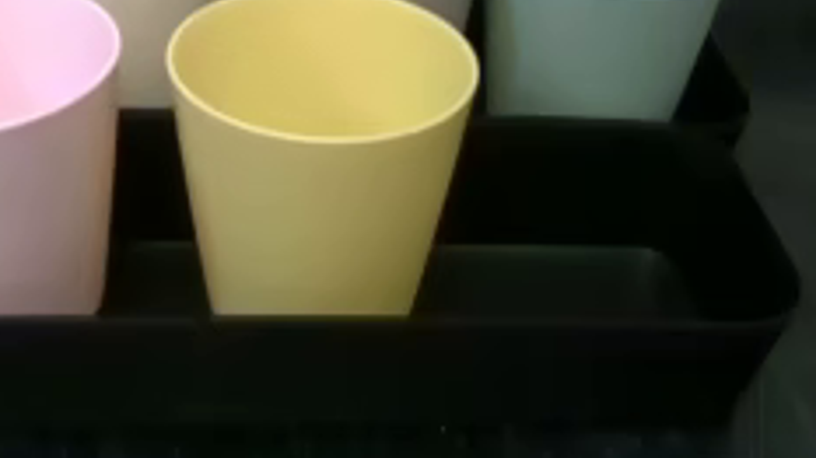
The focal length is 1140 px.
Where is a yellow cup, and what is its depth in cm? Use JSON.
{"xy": [327, 75], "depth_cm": 30.6}
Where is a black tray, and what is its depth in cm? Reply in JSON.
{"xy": [576, 263], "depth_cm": 35.4}
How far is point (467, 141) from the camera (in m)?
0.337
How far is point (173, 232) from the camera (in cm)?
34.5
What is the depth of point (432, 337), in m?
0.267
